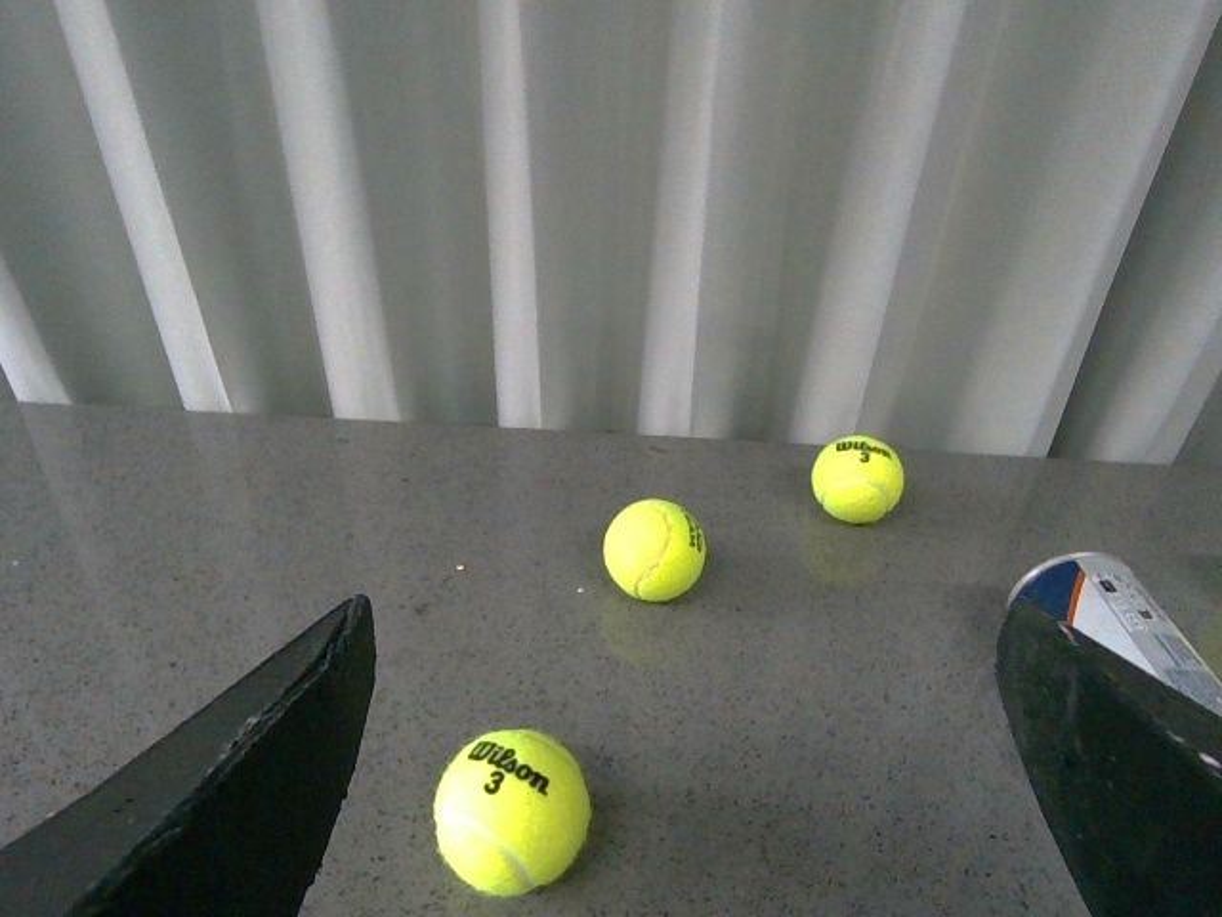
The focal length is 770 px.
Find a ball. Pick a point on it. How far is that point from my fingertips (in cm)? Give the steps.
Where the fingertips would meet: pixel (676, 630), depth ≈ 10.2 cm
Ball: pixel (510, 807), depth ≈ 30.8 cm
Forward = object depth - fingertip depth = 30.8 - 10.2 = 20.6 cm
Right of the fingertips ≈ -4.9 cm
Down from the fingertips ≈ 11.5 cm
Straight-line distance = √(forward² + right² + down²) = √(20.6² + (-4.9)² + 11.5²) = 24.1 cm
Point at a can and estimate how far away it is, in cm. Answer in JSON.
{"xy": [1089, 591], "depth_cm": 41.1}
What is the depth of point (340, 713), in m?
0.088
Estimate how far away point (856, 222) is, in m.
0.608
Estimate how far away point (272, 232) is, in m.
0.641
